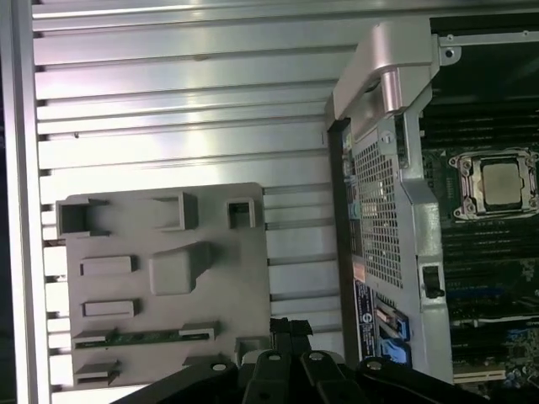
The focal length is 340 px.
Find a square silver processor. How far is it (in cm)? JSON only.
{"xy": [498, 183], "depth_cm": 35.4}
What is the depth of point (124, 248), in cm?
36.1
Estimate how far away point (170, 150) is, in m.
0.375
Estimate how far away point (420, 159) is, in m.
0.224
